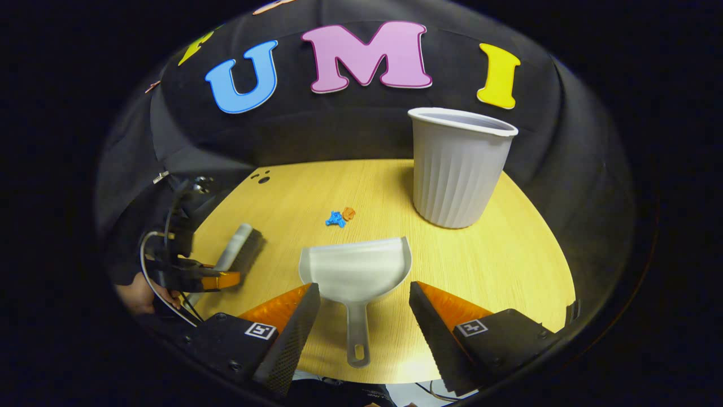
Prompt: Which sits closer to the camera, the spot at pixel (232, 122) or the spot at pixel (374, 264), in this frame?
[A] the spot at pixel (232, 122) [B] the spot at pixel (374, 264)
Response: B

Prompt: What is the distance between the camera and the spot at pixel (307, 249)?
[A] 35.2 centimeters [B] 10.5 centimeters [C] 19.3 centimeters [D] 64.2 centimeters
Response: A

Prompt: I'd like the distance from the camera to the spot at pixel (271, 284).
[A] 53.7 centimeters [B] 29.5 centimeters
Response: B

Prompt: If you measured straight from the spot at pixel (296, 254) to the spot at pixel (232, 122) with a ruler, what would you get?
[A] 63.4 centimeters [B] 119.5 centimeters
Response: A

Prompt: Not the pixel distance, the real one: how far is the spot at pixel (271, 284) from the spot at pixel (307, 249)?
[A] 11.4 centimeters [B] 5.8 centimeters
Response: A

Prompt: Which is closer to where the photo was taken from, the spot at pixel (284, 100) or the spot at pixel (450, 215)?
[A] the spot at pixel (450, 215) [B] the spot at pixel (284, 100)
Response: A

